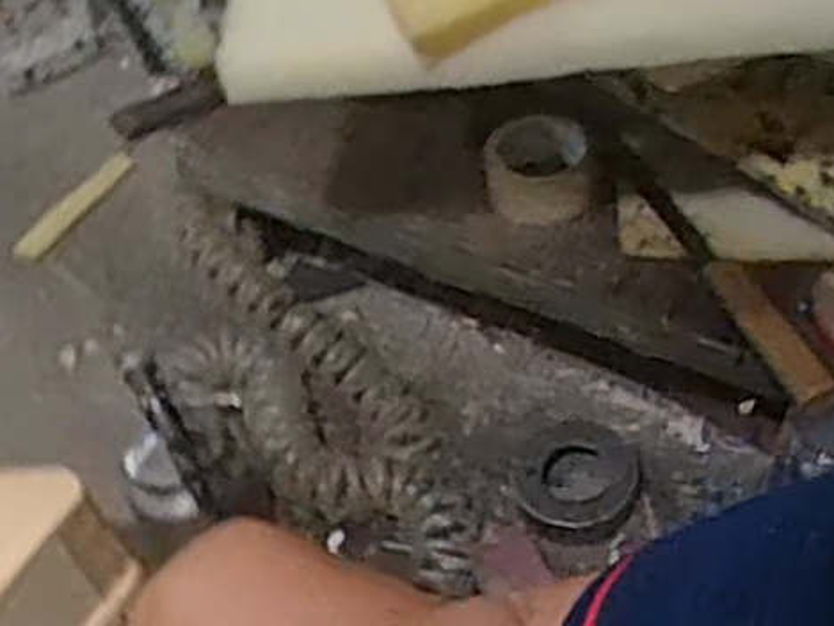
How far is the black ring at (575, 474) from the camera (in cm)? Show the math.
Opposite edges: (509, 482), (641, 482)
Actual span ≈ 11.7 cm
Span in the image = 641 - 509 = 132 px
Focal length ≈ 1170 px
Distance from the camera = focal length · actual span / span in the image = 1170 · 11.7 / 132 = 103.7 cm
